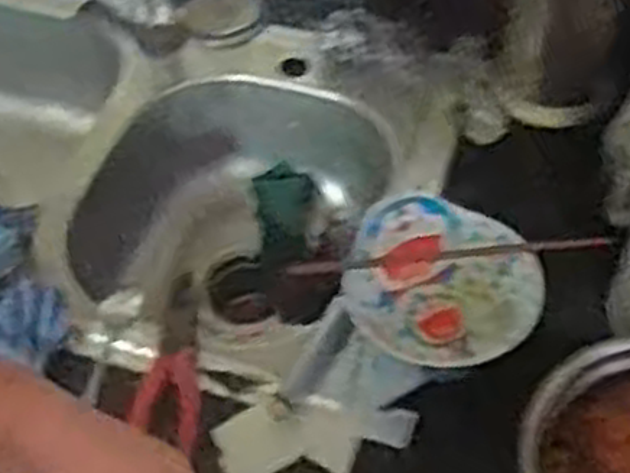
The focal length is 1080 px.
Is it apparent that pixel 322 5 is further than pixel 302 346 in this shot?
Yes

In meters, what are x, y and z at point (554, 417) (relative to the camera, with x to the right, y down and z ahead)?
(0.166, 0.124, 0.749)

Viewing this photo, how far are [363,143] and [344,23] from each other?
117 millimetres

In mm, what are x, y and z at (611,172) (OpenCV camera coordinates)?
(230, -49, 828)

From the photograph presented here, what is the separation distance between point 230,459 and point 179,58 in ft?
1.347

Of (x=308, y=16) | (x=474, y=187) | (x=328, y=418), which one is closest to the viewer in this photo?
(x=328, y=418)

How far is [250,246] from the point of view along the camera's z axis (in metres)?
1.065

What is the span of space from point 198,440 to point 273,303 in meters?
0.316

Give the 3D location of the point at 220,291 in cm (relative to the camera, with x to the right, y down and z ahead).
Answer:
(-9.6, 5.5, 109.9)

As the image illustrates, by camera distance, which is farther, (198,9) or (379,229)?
(198,9)

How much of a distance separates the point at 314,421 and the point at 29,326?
0.216 meters

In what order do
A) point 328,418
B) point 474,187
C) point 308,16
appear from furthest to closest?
point 308,16
point 474,187
point 328,418

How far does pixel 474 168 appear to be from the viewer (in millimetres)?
956

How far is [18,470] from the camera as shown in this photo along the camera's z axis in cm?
53.8

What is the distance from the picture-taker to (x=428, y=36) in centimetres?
99.8

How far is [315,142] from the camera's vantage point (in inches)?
41.58

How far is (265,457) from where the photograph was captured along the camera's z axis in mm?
784

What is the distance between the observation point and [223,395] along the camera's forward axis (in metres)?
0.820

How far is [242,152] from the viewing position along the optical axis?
42.73 inches

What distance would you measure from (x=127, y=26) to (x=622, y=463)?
1.835 ft

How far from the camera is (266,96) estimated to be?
3.376 ft

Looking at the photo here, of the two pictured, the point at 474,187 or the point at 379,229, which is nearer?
the point at 379,229

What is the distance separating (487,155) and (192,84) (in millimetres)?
290
